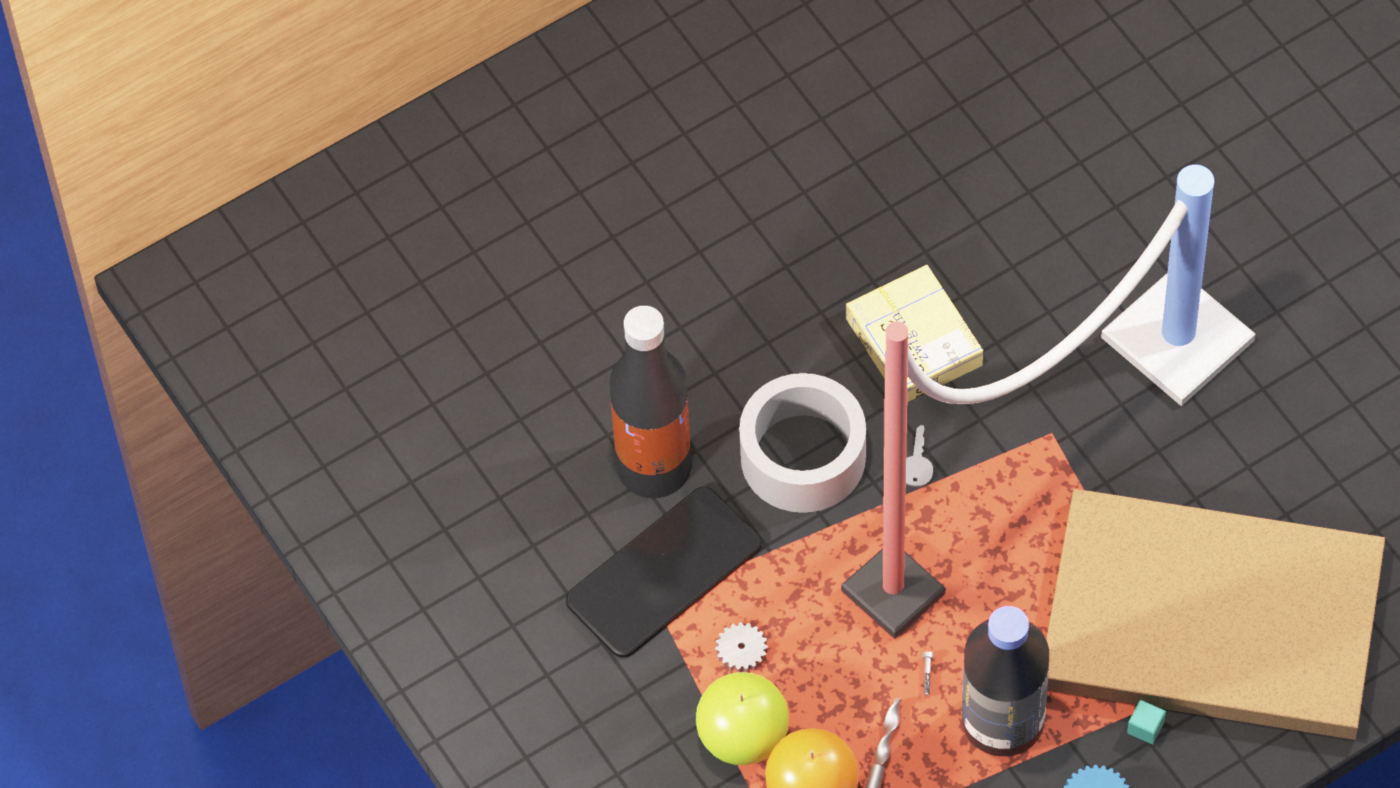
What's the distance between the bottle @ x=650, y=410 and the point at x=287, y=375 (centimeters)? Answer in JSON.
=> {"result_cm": 35}
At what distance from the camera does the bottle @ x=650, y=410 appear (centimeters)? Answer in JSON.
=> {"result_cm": 398}
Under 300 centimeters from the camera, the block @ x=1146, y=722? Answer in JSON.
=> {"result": false}
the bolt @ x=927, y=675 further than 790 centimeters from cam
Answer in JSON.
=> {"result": false}
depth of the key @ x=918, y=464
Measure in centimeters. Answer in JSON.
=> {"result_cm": 411}
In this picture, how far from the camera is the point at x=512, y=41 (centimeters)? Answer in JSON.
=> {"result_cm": 431}
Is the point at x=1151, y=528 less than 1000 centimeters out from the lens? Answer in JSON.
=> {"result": true}
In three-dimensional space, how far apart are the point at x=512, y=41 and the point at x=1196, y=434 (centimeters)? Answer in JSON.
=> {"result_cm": 67}
